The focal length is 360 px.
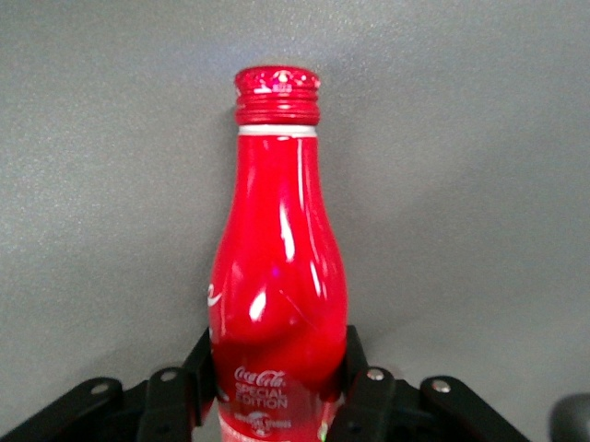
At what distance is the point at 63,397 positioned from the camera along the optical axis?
3.84 inches

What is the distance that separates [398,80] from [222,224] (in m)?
0.093

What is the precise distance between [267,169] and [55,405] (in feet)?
0.284

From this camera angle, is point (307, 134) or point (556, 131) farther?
point (556, 131)

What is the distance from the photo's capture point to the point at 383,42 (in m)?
0.140

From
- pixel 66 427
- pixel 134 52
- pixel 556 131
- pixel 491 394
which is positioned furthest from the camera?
pixel 491 394

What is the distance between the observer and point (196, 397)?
0.113 m

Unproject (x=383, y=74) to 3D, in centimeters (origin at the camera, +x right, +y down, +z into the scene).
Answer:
(3.4, -5.9, 14.3)

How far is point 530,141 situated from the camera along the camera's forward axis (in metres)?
0.157

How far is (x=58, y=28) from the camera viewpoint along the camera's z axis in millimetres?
125

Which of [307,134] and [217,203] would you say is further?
[217,203]

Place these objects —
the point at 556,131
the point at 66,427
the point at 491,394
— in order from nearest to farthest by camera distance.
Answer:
the point at 66,427 → the point at 556,131 → the point at 491,394

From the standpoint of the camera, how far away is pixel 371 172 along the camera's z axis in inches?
5.92

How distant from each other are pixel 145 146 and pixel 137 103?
0.016m

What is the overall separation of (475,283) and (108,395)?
0.155m

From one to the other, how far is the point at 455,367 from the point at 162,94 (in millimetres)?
184

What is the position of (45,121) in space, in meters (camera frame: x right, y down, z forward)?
(-0.094, -0.037, 0.131)

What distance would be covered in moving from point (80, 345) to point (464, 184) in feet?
0.593

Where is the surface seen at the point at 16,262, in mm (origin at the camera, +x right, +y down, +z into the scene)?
(-113, 17, 140)

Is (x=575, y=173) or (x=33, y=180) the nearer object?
(x=33, y=180)

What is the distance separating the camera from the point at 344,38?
0.138 m

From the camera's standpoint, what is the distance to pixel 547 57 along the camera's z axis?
150 millimetres

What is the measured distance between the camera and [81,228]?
0.140 metres
